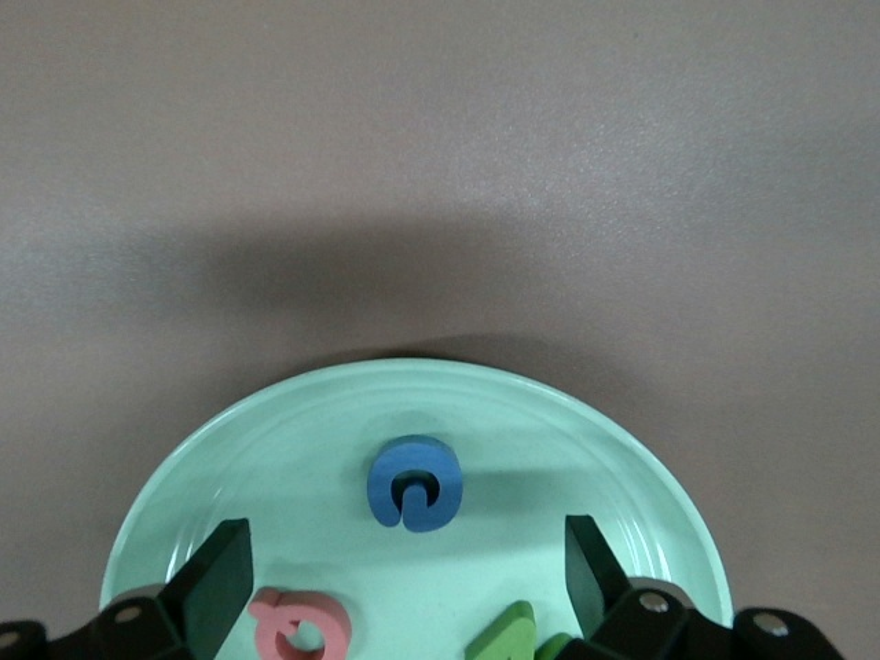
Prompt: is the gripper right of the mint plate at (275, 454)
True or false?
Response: true

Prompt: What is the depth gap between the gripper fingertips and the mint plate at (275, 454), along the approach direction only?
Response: Around 1.3 centimeters to go.

